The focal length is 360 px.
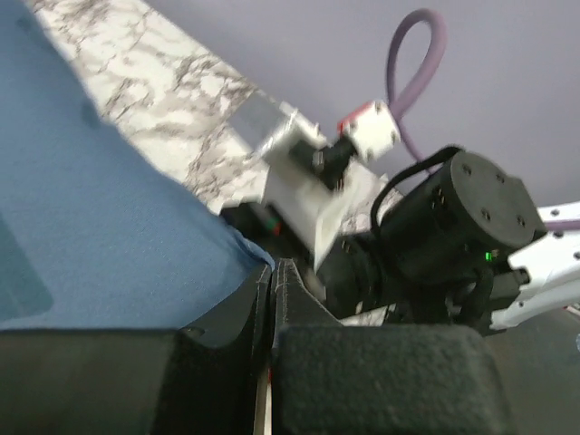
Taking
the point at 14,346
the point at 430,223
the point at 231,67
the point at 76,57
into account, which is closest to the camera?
the point at 14,346

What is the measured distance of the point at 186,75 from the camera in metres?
0.586

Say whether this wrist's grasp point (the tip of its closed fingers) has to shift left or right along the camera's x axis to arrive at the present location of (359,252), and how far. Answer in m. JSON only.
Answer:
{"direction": "right", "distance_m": 0.049}

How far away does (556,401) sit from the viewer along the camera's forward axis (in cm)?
60.5

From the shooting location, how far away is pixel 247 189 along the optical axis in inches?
20.88

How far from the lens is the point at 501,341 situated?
61.5 centimetres

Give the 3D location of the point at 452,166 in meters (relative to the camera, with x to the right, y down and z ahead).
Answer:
(0.081, -0.029, 0.180)

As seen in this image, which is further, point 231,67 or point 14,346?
point 231,67

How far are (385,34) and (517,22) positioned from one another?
0.174 meters

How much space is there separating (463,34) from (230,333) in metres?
0.576

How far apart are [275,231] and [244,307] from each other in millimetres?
96

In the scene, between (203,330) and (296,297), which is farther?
(296,297)

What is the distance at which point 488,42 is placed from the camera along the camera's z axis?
494 millimetres

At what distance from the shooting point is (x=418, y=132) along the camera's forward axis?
63.0 cm

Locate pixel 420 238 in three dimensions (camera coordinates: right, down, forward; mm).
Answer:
(68, 9, 192)

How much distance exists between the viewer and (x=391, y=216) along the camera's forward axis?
0.694ft

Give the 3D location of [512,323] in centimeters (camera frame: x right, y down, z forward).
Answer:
(24.1, 11.1, 38.7)

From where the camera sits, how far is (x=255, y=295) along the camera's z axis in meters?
0.100

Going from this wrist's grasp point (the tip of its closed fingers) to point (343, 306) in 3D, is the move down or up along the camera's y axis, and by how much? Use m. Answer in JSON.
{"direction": "down", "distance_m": 0.031}

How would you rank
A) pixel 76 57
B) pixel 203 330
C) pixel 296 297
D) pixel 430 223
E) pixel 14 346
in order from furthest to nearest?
pixel 76 57 > pixel 430 223 > pixel 296 297 > pixel 203 330 > pixel 14 346

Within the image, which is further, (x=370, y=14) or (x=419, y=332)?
(x=370, y=14)

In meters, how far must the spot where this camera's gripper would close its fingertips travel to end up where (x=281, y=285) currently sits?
0.041

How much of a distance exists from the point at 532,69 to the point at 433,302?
439 millimetres

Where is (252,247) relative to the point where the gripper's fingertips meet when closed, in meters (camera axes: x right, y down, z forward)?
(-0.013, -0.006, 0.023)

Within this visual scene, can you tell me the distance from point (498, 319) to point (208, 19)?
0.650m

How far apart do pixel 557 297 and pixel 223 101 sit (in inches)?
20.86

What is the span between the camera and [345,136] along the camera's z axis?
0.146m
